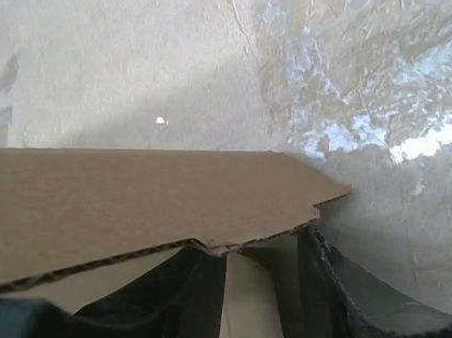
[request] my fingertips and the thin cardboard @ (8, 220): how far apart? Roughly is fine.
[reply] 0.09m
